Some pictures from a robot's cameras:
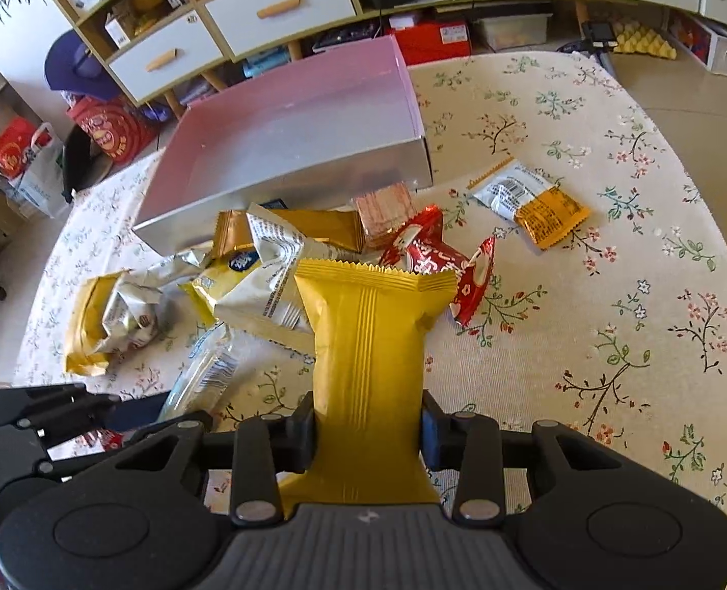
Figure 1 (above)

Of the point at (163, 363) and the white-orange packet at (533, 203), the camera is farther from the point at (163, 363).
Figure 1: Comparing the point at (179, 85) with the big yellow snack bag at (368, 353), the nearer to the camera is the big yellow snack bag at (368, 353).
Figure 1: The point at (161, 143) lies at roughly 114.0 centimetres from the camera.
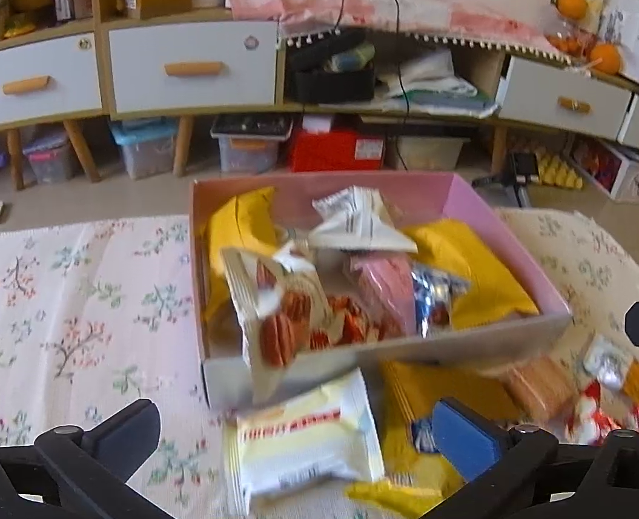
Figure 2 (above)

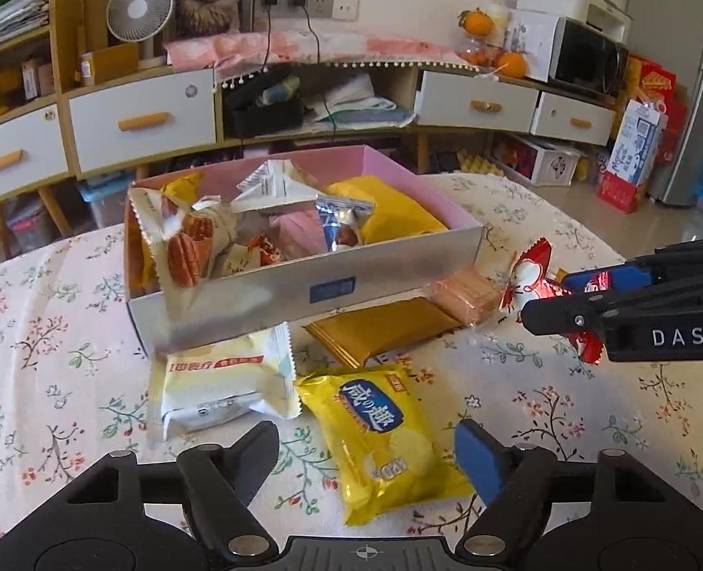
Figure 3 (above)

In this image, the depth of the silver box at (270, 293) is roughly 23.6 centimetres.
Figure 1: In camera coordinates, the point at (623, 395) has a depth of 16.2 centimetres.
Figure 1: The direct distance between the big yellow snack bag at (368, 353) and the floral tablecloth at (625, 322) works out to 16.0 centimetres.
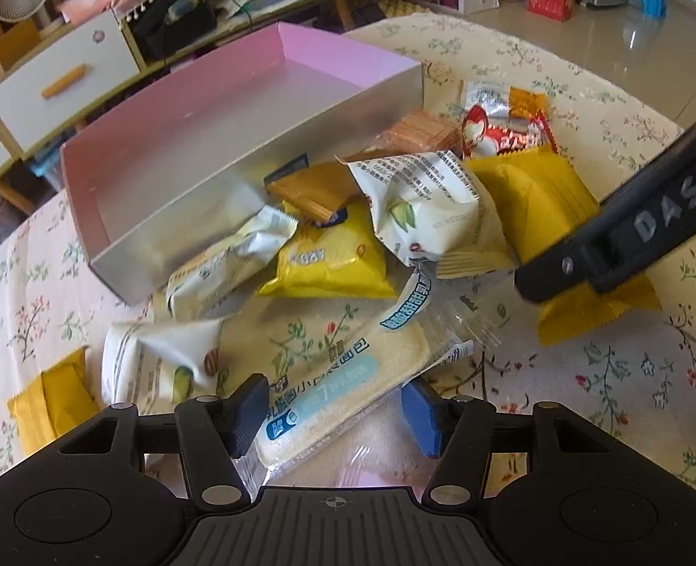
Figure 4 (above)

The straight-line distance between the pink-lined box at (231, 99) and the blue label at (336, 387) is 30.2 centimetres.
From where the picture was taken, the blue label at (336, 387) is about 14.8 centimetres away.
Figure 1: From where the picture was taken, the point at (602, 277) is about 19.6 centimetres away.
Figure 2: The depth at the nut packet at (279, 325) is 21.1 centimetres.
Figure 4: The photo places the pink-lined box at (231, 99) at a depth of 33.2 centimetres.
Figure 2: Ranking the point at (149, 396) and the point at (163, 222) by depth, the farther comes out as the point at (163, 222).
